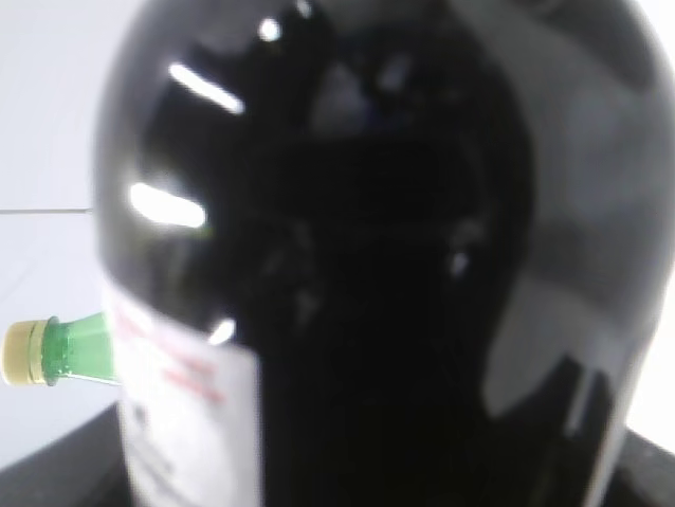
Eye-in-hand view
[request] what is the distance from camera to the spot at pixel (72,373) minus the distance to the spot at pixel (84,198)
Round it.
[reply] -14 cm
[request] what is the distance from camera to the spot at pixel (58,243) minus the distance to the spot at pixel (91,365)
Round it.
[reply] 15 cm
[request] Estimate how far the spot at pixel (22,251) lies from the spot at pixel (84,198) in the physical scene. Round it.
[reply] 6 cm
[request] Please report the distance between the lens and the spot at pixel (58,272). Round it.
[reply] 40 cm
